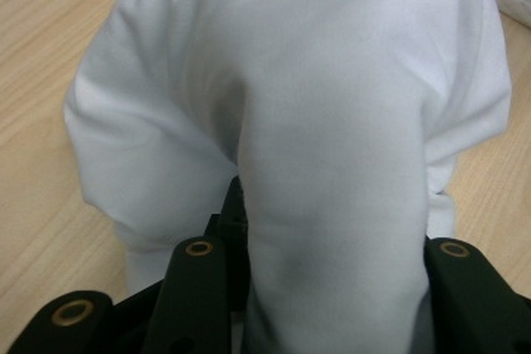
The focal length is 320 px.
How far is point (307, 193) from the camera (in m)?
0.060
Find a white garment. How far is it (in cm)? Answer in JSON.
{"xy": [325, 98], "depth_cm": 6.0}
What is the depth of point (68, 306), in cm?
5.9
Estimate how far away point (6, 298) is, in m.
0.117
